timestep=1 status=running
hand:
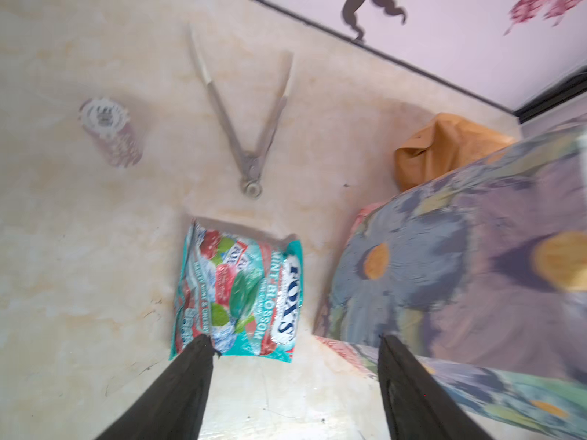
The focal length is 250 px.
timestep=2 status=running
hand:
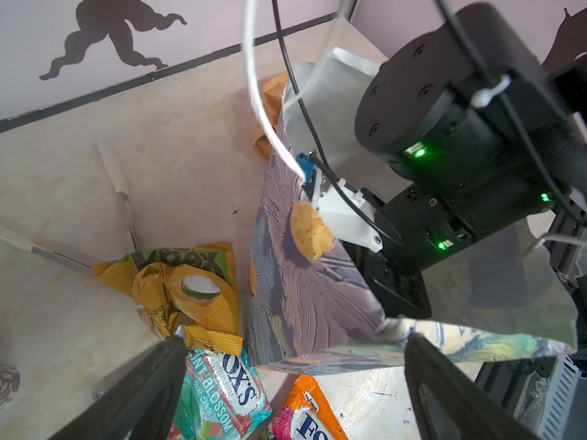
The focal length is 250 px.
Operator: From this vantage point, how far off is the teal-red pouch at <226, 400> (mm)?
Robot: The range from the camera to the teal-red pouch at <226, 400> is 279 mm.
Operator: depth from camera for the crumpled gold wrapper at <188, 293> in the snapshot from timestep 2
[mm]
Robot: From where the picture was taken, the crumpled gold wrapper at <188, 293> in the snapshot from timestep 2 is about 258 mm away.
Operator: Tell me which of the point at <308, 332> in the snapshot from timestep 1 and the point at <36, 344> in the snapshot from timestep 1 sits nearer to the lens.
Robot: Comparing the point at <308, 332> in the snapshot from timestep 1 and the point at <36, 344> in the snapshot from timestep 1, the smaller distance from the camera belongs to the point at <36, 344> in the snapshot from timestep 1.
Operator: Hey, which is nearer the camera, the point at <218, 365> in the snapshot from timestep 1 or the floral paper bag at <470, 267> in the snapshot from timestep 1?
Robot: Looking at the point at <218, 365> in the snapshot from timestep 1 and the floral paper bag at <470, 267> in the snapshot from timestep 1, the camera sits closer to the floral paper bag at <470, 267> in the snapshot from timestep 1.
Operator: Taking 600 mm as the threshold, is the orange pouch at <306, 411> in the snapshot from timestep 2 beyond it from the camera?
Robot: no
